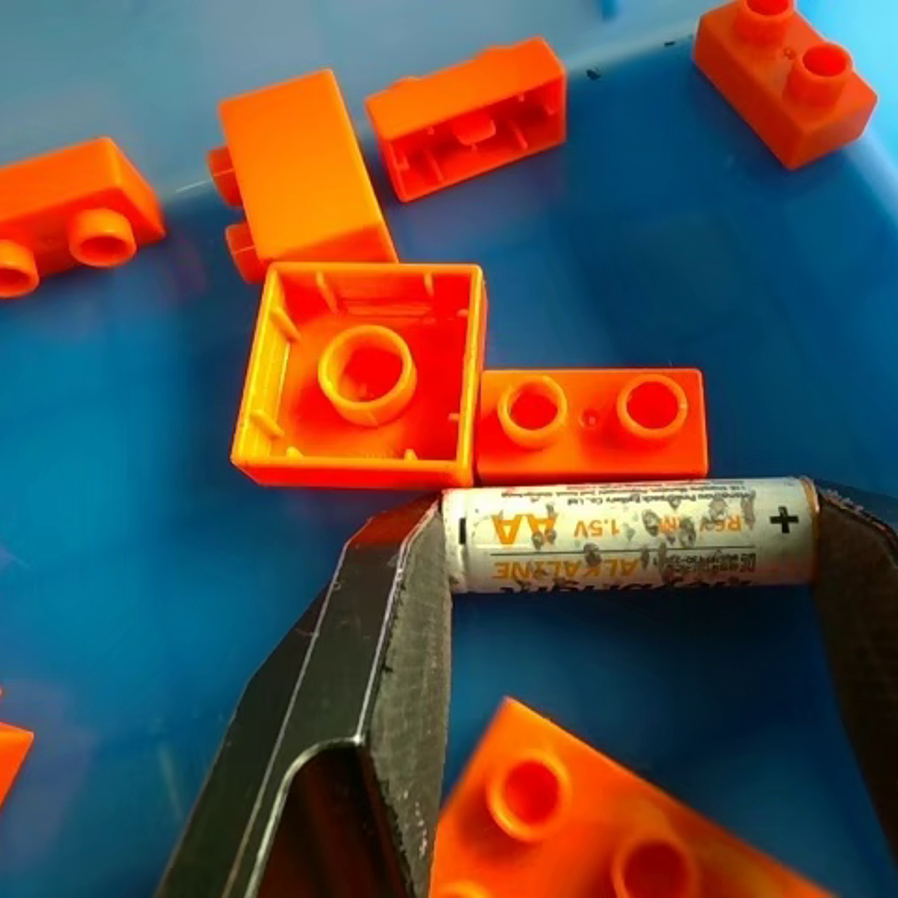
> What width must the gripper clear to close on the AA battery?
approximately 1.3 centimetres
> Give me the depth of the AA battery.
approximately 9.5 centimetres
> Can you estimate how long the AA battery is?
approximately 4.7 centimetres
